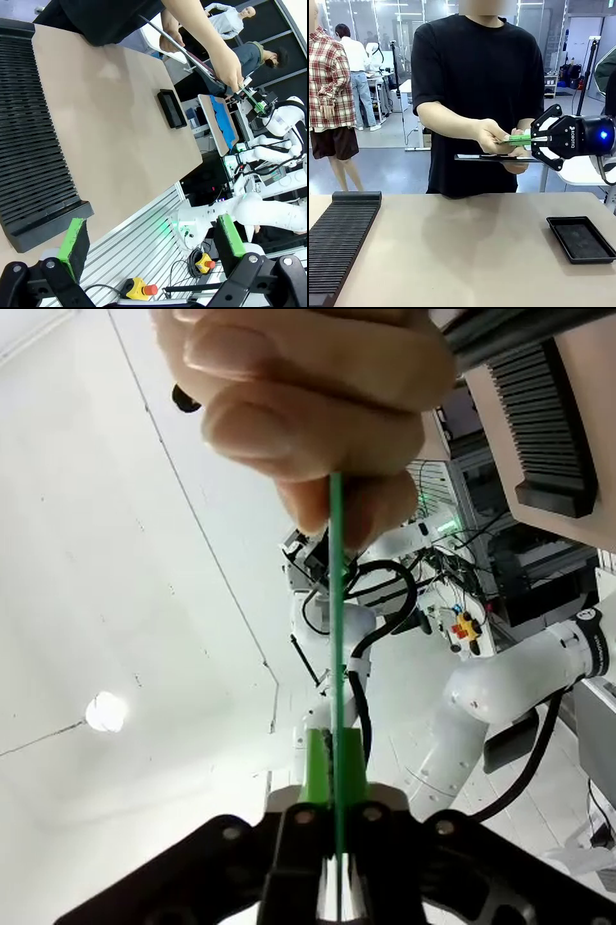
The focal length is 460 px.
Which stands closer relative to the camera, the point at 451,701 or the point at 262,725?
the point at 451,701

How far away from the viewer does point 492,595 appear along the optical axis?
6.007 ft

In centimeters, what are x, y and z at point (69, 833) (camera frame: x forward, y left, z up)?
(412.8, 257.5, -230.0)

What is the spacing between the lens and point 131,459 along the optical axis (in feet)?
14.584

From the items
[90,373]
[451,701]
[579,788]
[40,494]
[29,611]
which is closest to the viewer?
[451,701]

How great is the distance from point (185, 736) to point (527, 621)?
4.209 meters

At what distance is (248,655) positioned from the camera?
5369mm

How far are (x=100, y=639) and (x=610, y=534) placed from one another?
534.4 centimetres

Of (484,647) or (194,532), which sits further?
(194,532)

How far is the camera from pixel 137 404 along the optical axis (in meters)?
4.251

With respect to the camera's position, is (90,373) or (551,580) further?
(90,373)

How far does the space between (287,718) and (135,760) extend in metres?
1.965

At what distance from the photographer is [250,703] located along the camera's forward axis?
17.809 feet

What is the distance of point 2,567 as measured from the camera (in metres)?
4.539

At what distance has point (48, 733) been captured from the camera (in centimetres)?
507.3

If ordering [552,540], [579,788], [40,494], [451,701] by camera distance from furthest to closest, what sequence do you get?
1. [40,494]
2. [579,788]
3. [552,540]
4. [451,701]

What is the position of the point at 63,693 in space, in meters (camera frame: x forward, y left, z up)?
(5.178, 3.063, -0.938)

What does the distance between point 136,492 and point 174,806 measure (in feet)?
10.603

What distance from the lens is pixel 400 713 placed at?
410.1 cm

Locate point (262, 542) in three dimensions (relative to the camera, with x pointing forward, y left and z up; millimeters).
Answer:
(4934, 493, 797)

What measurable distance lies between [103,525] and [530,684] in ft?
15.878

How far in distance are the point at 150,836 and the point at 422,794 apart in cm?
386.6

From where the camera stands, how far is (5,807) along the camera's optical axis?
4020 millimetres
